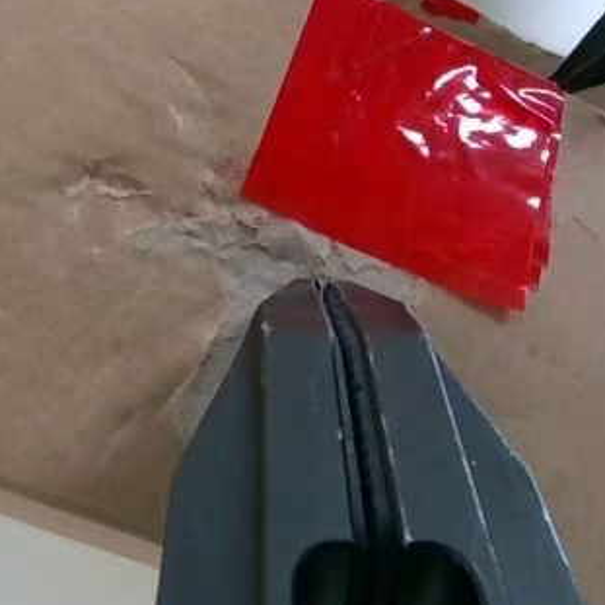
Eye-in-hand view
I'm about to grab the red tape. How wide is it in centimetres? Approx. 4.8 centimetres.
